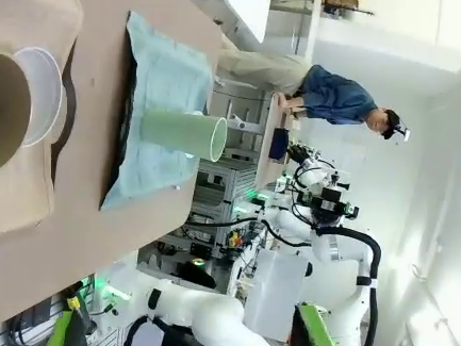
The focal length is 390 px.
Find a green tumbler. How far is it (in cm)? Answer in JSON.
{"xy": [197, 134], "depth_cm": 70.2}
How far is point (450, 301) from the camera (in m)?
3.160
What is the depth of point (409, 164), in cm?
469.1
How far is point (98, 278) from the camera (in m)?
1.024
